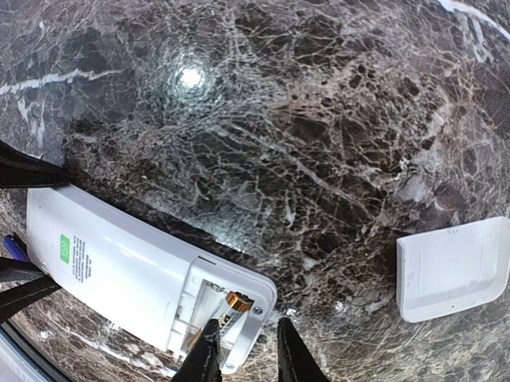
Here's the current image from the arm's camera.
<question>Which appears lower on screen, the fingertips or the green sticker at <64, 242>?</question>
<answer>The fingertips are lower in the frame.</answer>
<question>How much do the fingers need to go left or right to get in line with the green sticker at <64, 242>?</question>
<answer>I'd say 0.089 meters left.</answer>
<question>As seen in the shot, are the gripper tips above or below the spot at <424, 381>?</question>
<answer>The gripper tips appear above the spot at <424, 381> in the shot.</answer>
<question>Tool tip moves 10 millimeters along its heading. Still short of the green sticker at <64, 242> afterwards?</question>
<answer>Yes.</answer>
